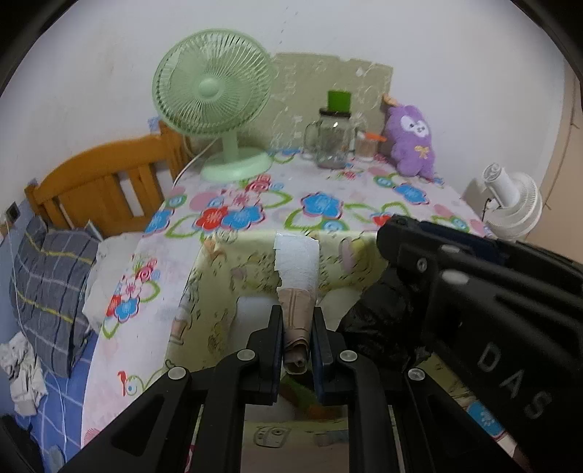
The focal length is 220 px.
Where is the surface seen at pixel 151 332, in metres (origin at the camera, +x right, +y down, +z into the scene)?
(-0.166, 0.091, 0.212)

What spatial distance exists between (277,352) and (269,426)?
0.056 metres

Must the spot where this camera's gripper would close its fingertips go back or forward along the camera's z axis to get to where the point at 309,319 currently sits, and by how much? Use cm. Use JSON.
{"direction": "back", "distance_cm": 2.4}

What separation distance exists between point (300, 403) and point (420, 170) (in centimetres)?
57.4

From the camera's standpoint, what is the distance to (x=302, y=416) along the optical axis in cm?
14.8

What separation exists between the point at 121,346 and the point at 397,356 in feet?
0.922

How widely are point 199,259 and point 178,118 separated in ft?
1.026

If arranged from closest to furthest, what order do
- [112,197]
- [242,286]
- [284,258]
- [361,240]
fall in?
1. [284,258]
2. [361,240]
3. [242,286]
4. [112,197]

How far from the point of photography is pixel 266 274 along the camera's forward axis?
0.209 metres

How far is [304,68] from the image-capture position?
1.375 feet

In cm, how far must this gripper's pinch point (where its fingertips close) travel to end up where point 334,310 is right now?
8.0

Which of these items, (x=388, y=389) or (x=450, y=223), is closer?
(x=388, y=389)

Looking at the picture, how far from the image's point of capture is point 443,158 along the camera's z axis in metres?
0.598

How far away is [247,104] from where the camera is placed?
1.057 feet

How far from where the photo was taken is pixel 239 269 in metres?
0.206

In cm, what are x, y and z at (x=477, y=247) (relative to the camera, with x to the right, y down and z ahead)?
(8.7, -0.3, 8.0)

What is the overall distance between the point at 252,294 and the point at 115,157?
0.657m

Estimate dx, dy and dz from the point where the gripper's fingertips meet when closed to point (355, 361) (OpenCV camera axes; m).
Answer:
(0.023, 0.004, -0.058)

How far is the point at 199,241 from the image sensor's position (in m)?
0.320

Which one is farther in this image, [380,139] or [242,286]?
[380,139]

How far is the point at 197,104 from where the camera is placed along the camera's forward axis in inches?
11.26

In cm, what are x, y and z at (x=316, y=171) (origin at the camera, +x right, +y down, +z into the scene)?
(5.1, -18.5, 47.9)

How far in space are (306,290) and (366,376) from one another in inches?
2.47

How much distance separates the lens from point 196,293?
0.149m

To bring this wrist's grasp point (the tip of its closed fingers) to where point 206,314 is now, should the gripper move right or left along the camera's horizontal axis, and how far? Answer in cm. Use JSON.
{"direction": "left", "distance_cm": 6.7}

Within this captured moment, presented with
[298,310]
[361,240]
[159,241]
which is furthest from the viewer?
[159,241]
